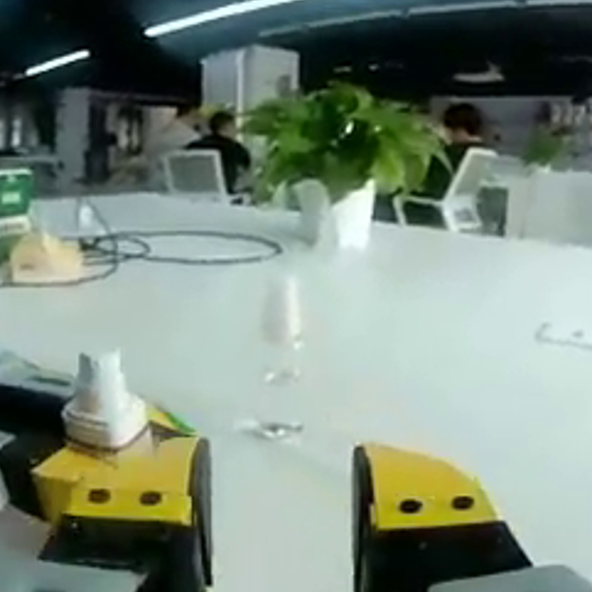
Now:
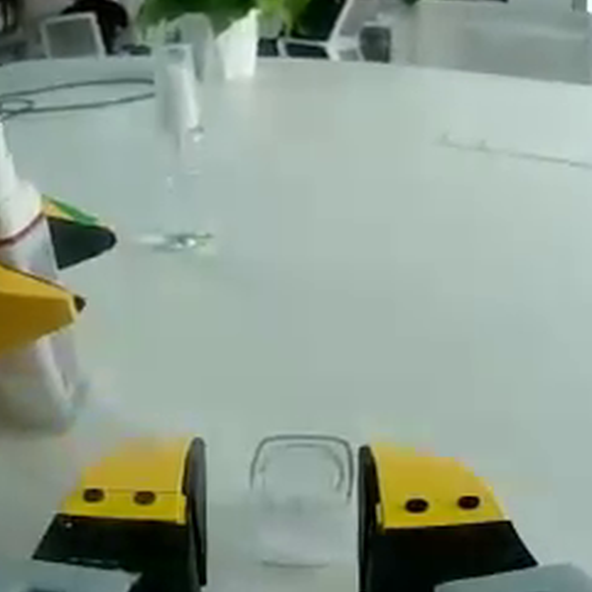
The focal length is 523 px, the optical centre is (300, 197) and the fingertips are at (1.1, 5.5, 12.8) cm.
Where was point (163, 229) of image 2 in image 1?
[258, 415]
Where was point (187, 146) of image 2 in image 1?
[288, 352]
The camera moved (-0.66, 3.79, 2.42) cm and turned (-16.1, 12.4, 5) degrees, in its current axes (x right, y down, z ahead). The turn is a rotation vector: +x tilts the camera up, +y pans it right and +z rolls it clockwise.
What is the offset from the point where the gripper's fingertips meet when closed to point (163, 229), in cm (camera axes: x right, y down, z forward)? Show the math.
In image 1: (258, 415)
Lens distortion: too large to triangulate
Depth by eye ≈ 33.8 cm
Right of the camera ≈ -9.1 cm
Down from the camera ≈ 2.1 cm
From the fingertips = (right, down, depth) − fingertips = (-9.1, 2.1, 33.8) − (1.1, 5.5, 12.8) = (-10.2, -3.4, 21.0) cm
Between the fingers? no
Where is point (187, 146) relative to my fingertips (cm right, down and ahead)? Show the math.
In image 1: (288, 352)
Lens distortion: too large to triangulate
Depth by eye ≈ 29.6 cm
Right of the camera ≈ -6.5 cm
Down from the camera ≈ -3.0 cm
From the fingertips = (right, down, depth) − fingertips = (-6.5, -3.0, 29.6) − (1.1, 5.5, 12.8) = (-7.6, -8.5, 16.8) cm
Between the fingers? no
